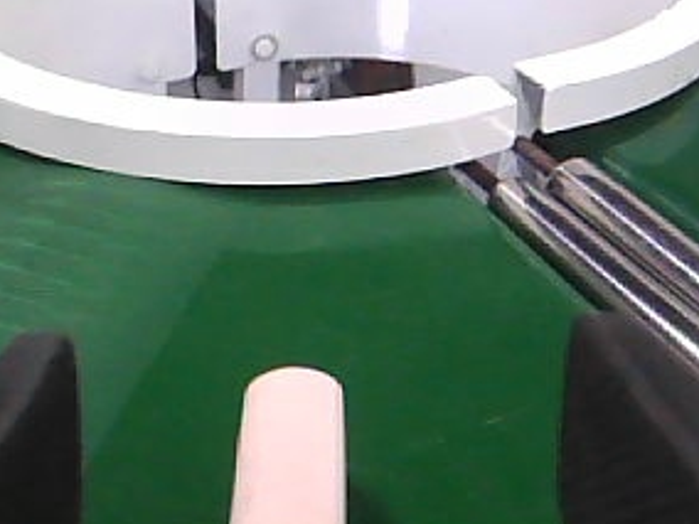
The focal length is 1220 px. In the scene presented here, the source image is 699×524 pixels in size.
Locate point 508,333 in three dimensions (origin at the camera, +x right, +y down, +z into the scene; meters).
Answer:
(0.076, 0.034, 0.597)

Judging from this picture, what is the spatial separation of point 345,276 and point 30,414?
523 mm

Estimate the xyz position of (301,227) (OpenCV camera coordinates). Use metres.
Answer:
(-0.026, -0.019, 0.660)

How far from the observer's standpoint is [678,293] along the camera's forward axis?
2.063ft

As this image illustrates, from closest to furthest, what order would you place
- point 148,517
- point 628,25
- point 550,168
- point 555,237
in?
point 148,517 → point 555,237 → point 550,168 → point 628,25

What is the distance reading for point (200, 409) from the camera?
0.54 m

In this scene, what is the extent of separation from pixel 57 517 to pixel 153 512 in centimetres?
39.4

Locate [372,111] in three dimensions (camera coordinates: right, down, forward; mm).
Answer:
(14, -85, 686)

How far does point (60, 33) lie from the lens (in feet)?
3.45

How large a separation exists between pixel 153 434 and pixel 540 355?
0.601ft

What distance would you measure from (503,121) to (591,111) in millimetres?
73

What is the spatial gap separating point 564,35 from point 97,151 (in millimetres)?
567

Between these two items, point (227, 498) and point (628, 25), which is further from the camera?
point (628, 25)

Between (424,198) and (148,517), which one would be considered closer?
(148,517)

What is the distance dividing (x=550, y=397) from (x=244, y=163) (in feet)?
0.72

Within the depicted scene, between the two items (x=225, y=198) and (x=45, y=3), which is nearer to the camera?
(x=225, y=198)

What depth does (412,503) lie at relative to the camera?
1.663ft

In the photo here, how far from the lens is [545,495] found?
0.51 metres

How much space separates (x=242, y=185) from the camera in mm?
687

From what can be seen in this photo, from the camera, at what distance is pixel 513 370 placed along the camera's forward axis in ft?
1.89

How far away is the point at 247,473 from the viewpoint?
440 mm

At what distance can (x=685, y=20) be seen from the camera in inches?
31.60

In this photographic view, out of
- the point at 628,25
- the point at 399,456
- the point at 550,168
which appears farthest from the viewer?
the point at 628,25
